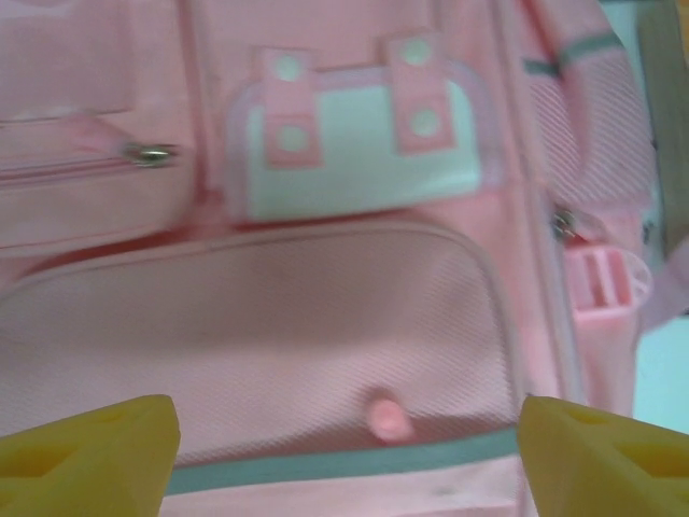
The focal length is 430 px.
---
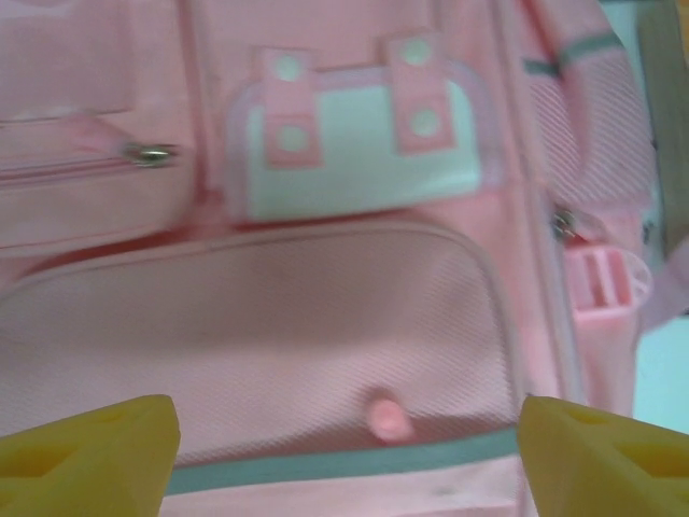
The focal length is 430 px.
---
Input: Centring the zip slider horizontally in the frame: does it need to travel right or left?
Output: right
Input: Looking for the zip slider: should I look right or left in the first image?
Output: left
